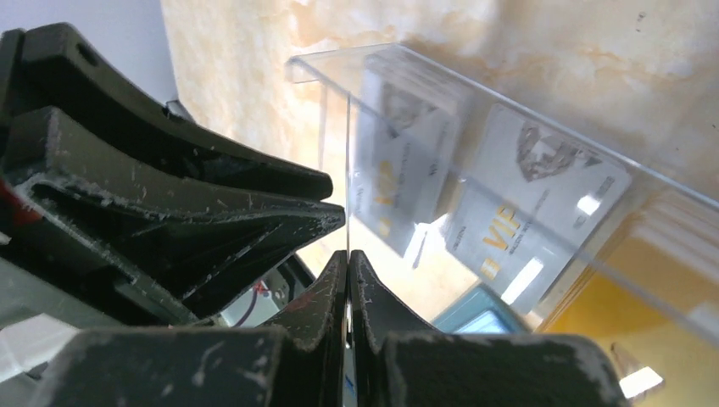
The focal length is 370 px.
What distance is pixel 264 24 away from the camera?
28.7 cm

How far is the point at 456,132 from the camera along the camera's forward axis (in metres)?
0.176

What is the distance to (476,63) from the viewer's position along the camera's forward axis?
16.0 centimetres

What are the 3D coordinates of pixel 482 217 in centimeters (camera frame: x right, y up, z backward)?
(6.1, -0.6, -18.1)

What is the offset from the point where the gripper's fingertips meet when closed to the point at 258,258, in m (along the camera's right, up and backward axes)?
(-0.042, -0.003, -0.018)

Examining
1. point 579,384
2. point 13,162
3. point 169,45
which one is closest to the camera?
point 579,384

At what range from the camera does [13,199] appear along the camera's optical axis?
8.6 cm

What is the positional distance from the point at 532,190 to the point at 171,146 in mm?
142

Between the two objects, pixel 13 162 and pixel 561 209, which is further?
pixel 561 209

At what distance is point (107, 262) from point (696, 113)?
0.186 metres

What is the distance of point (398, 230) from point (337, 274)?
0.081m

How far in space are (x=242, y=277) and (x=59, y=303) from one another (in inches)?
2.63

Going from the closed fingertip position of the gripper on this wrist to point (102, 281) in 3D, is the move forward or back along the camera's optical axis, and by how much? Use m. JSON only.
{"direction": "back", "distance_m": 0.031}

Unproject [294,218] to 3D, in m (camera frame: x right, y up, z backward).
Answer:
(-0.028, -0.005, -0.158)

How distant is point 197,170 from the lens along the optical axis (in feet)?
0.471

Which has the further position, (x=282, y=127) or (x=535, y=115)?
(x=282, y=127)

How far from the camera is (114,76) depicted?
0.392ft

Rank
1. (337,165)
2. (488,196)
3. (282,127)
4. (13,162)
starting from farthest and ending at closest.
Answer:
(282,127) → (337,165) → (488,196) → (13,162)

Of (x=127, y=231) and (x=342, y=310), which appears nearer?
(x=342, y=310)

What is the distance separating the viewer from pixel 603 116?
129 mm

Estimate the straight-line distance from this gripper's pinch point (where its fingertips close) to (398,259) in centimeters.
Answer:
11.7

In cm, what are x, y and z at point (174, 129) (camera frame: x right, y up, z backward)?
(-6.7, 2.8, -13.2)

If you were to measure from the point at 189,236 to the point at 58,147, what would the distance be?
60 mm

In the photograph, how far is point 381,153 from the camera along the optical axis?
6.86 inches

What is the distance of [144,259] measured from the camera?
122 millimetres

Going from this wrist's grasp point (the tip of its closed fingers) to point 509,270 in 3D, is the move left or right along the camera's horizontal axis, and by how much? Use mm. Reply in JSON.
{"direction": "right", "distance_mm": 77}
